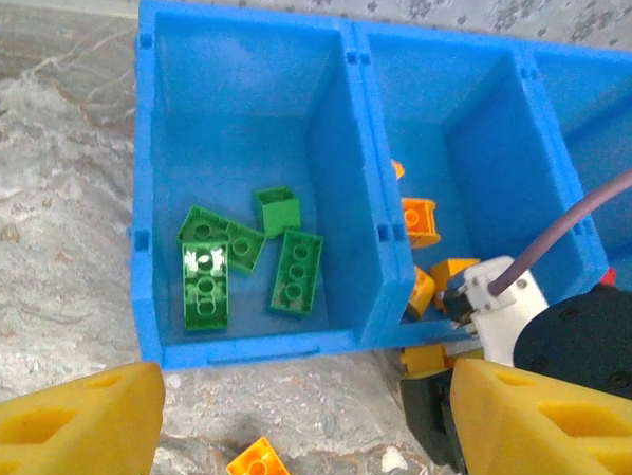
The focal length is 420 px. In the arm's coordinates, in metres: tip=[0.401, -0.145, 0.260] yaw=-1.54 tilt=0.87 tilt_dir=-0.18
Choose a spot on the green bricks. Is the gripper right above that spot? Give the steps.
Green bricks: at (205, 280)
Where the gripper would land: (226, 396)
Gap right in the image ≈ -0.024 m
Gap up in the image ≈ 0.078 m
Image right, in the arm's axes = (cos(yaw), sin(yaw)) = (cos(-1.54), sin(-1.54)) = (0.031, -1.000)
Image up, in the arm's axes = (-sin(yaw), cos(yaw)) = (1.000, 0.031)
Move = gap right × image right + gap up × image up = -0.024 × (0.031, -1.000) + 0.078 × (1.000, 0.031) = (0.077, 0.026) m
Goal = tip + move = (0.401, -0.145) + (0.077, 0.026) = (0.478, -0.119) m
Distance to move = √(0.077² + 0.026²) = 0.081 m
Lined up (within 0.02 m)? 0.081 ≥ 0.02, so no
